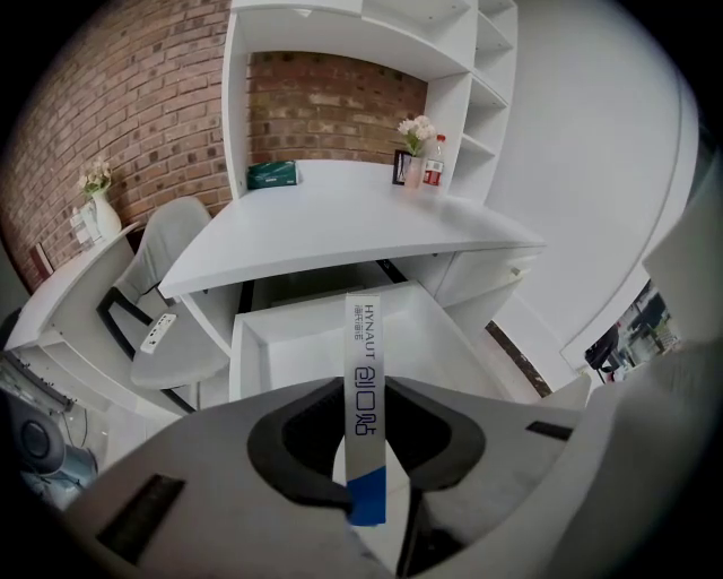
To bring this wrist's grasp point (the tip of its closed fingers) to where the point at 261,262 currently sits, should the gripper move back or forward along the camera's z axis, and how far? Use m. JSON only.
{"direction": "forward", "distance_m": 0.036}

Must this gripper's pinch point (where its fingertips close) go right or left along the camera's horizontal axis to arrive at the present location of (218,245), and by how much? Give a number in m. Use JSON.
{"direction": "left", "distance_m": 0.181}

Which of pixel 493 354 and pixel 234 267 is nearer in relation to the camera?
pixel 234 267

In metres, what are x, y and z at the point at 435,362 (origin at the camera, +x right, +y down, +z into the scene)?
(0.142, 0.141, 0.295)

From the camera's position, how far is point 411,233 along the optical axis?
23.1 cm

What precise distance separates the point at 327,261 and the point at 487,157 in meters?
0.954

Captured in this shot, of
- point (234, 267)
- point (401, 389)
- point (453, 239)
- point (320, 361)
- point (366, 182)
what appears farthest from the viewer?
point (366, 182)

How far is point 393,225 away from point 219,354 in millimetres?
537

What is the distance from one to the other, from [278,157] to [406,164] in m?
0.553

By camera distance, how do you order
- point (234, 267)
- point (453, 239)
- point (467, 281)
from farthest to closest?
point (467, 281) > point (453, 239) > point (234, 267)

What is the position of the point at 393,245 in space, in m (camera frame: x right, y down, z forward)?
(0.038, -0.050, 0.193)

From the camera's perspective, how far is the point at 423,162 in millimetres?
595

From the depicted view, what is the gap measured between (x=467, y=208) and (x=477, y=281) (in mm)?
308

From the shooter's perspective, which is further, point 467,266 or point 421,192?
point 421,192

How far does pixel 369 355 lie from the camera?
9.4 centimetres

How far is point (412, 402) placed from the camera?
0.224 feet

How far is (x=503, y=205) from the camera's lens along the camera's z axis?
0.818m

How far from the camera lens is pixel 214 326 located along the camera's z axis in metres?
0.188

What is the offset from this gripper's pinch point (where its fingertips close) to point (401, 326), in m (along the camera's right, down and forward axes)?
(0.079, 0.028, 0.247)

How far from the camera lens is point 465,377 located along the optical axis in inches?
9.36

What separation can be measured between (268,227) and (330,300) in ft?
0.493

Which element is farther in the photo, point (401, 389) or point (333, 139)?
point (333, 139)

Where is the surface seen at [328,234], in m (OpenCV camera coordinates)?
(-0.041, -0.067, 0.202)

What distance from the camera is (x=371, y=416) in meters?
0.082

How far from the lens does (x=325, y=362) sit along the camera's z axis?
0.925 ft

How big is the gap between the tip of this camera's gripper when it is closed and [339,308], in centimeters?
19.9

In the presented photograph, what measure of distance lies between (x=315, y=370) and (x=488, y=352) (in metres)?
1.158
